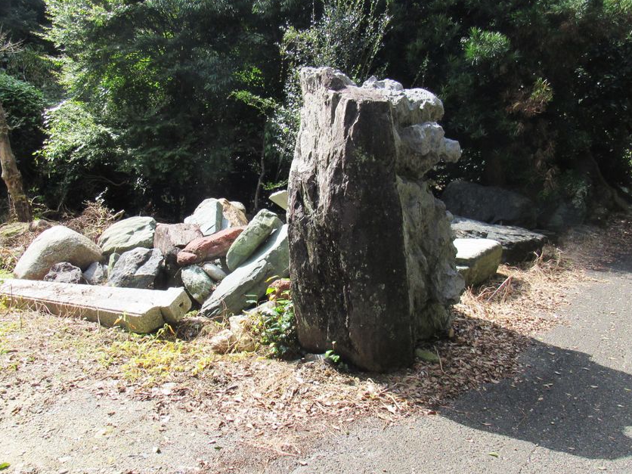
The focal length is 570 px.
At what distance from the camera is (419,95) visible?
17.3ft

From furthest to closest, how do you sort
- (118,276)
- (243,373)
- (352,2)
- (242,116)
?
(242,116) > (352,2) > (118,276) > (243,373)

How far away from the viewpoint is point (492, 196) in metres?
10.0

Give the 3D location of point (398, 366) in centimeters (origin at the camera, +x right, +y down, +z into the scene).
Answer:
(66, 103, 459)

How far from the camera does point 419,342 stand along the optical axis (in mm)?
5081

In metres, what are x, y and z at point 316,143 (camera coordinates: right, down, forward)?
(0.00, -0.76, 4.65)

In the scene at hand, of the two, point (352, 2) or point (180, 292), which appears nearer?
point (180, 292)

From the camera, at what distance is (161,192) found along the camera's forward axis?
10823 millimetres

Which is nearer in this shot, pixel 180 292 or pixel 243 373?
pixel 243 373

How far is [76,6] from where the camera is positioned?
403 inches

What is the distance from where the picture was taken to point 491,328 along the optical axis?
569cm

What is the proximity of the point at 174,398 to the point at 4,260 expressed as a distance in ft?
16.8

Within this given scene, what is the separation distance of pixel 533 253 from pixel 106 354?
5988 millimetres

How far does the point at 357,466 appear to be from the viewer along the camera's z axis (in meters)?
3.43

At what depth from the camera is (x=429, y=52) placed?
9517 mm

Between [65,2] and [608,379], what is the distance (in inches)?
427

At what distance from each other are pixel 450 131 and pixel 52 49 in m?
12.0

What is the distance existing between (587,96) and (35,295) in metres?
9.99

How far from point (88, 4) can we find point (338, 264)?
846cm

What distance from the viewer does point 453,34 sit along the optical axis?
929 cm

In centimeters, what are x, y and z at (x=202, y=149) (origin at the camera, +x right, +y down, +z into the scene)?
(-200, -155, 1004)

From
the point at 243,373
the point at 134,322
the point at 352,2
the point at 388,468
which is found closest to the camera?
the point at 388,468

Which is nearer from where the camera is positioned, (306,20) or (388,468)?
(388,468)
